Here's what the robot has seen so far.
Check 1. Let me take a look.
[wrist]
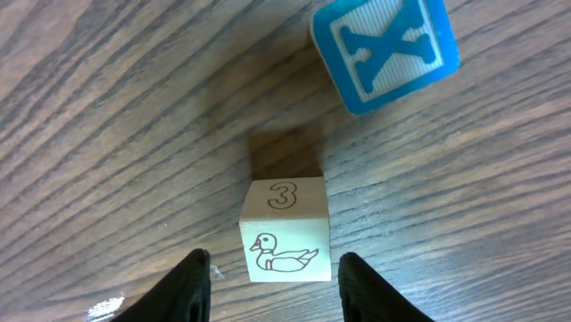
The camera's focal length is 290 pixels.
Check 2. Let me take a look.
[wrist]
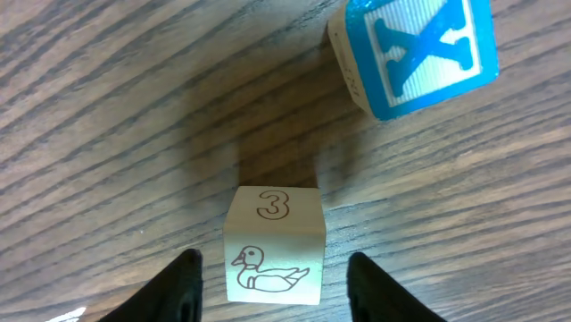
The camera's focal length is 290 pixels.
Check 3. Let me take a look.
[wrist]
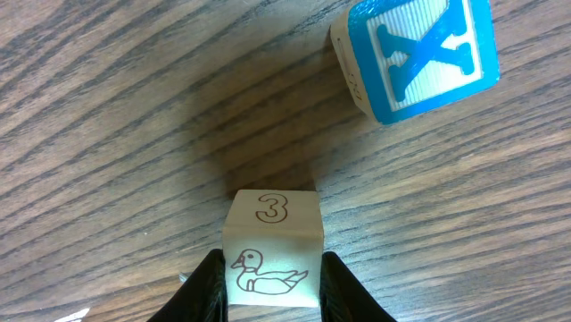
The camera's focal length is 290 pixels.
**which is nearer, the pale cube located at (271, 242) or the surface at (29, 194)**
The pale cube located at (271, 242).

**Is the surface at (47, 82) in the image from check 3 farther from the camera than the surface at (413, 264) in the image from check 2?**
No.

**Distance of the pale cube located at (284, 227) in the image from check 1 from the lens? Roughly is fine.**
4in.

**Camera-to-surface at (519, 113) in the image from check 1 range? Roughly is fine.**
4in.

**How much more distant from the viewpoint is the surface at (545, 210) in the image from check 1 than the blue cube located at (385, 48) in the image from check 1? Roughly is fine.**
2in.

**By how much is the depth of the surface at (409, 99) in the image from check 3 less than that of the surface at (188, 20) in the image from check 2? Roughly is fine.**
1in.

